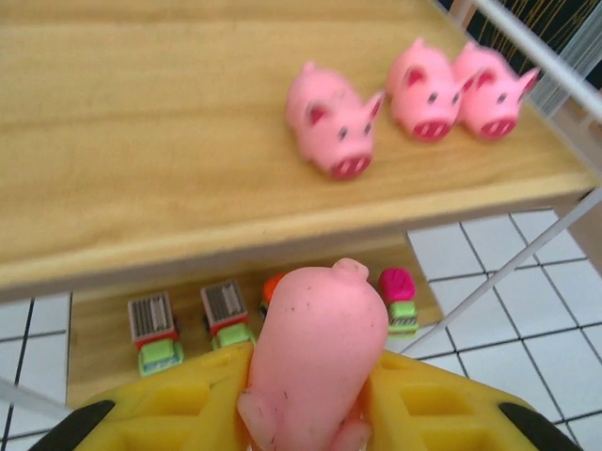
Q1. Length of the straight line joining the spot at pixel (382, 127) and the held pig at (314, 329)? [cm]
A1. Roughly 13.0 centimeters in a straight line.

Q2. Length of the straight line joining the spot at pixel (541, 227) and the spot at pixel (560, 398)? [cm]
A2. Roughly 27.9 centimeters in a straight line.

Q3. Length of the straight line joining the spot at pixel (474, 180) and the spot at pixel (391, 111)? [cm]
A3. Roughly 5.0 centimeters in a straight line.

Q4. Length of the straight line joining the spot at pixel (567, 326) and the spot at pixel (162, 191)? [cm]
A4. Roughly 59.2 centimeters in a straight line.

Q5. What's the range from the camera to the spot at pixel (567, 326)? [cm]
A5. About 51.7 centimeters.

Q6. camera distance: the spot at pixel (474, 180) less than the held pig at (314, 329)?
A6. No.

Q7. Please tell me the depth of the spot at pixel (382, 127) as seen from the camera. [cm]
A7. The spot at pixel (382, 127) sits about 17.6 centimeters away.

